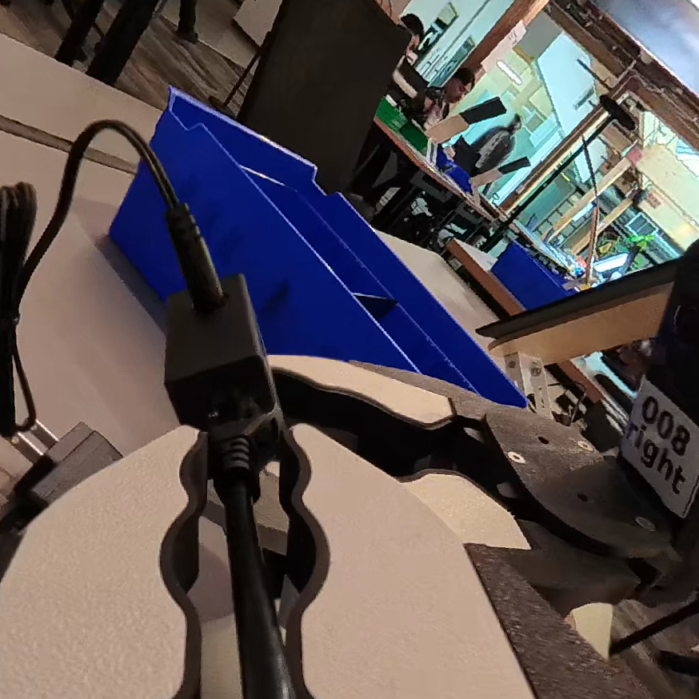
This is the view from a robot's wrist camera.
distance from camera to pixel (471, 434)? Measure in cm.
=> 22.3
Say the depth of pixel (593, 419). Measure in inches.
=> 60.9
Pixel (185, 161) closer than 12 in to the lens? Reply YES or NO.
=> NO
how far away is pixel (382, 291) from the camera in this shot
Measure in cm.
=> 58.6
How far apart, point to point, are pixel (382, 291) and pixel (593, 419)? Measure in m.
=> 1.110
